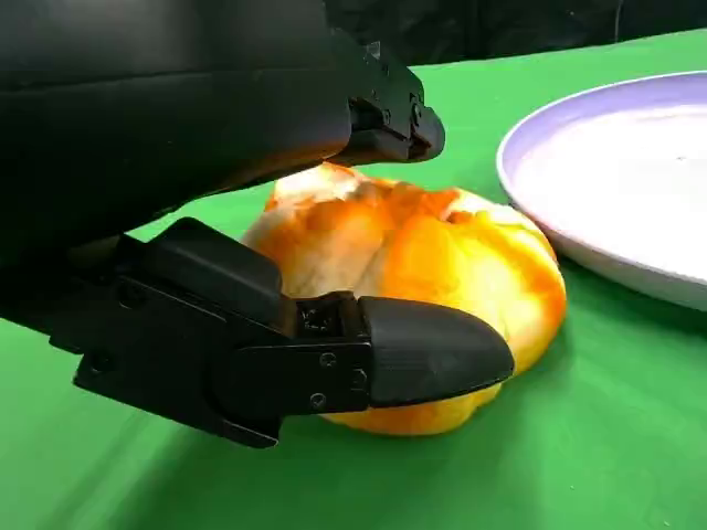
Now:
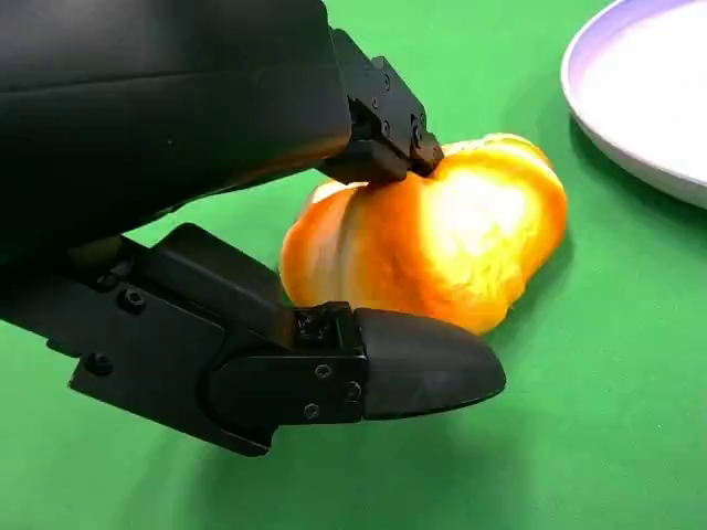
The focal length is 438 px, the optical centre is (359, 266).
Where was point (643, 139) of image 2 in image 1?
[568, 226]
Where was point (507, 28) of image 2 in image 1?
[459, 126]
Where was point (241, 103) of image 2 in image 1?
on the gripper
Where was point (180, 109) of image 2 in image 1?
on the gripper
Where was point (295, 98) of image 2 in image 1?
on the gripper
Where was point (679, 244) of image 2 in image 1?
[595, 325]
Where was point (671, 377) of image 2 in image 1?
[577, 461]
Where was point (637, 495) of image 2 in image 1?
out of view
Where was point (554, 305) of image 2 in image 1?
hidden
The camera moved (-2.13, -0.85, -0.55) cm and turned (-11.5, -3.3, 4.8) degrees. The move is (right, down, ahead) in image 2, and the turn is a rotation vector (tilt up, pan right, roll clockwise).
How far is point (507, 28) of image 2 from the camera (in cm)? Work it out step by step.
Match in image 1: (459, 126)
Lens distortion: small
Corrected for the turn = (459, 126) rotated by (11.5, 3.3, -4.8) degrees = (479, 8)
Shift in x = 479 - 507 = -28 px
Pixels from centre = 479 - 359 = 120 px
Depth = (focal length * move right - pixels from centre * move ahead) / shift = (438 * (-2.13) - 120 * (-0.55)) / (-28) = (-932.94 - (-66)) / (-28) = -866.94 / (-28) = 31.0 cm
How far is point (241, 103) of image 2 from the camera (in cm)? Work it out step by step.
Match in image 1: it moves with the camera, so can't triangulate
Depth: about 6.7 cm
